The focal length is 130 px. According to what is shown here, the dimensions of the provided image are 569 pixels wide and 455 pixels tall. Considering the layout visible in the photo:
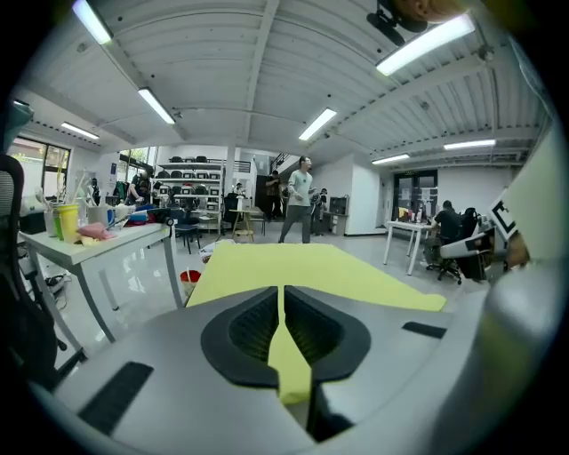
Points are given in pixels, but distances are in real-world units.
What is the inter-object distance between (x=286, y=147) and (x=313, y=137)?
0.962 meters

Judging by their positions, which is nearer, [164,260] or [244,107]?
[164,260]

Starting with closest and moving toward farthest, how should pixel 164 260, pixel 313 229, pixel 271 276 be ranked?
pixel 271 276
pixel 164 260
pixel 313 229

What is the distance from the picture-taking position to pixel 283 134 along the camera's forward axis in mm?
3283

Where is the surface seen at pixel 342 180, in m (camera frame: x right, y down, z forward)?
(2.045, -1.408, 4.184)

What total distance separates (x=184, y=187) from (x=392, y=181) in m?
7.198

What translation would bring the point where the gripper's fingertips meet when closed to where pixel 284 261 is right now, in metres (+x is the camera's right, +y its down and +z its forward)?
(-0.001, 0.101, 0.402)

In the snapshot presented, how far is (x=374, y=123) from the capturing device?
2130 mm

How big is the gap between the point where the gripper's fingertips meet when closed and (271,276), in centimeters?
30.3

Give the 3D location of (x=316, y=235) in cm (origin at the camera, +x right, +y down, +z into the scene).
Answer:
(107.6, 39.2, 404.8)

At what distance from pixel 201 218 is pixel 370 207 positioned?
5.101 m

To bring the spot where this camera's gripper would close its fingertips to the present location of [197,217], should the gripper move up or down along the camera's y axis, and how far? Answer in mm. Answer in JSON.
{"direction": "up", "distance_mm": 179}

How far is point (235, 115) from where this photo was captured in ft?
7.806

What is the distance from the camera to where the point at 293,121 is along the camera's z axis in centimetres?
239.2

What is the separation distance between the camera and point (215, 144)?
3342 millimetres

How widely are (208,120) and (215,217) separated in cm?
240.3

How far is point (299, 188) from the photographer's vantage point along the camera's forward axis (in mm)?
2253

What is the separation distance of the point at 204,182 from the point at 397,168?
252.12 inches

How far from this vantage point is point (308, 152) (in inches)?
159.46

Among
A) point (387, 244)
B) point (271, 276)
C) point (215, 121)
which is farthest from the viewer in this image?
point (215, 121)

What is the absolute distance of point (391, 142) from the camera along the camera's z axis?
266.9cm

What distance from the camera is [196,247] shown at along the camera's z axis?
2.206 meters

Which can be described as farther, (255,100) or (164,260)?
(255,100)

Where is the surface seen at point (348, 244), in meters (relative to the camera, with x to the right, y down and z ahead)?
(1.641, 0.560, 3.109)

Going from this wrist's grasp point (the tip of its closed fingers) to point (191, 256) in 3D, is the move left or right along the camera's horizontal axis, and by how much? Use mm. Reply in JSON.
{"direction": "left", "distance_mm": 1425}

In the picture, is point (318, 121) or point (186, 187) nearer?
point (318, 121)

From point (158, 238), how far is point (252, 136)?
3.905 metres
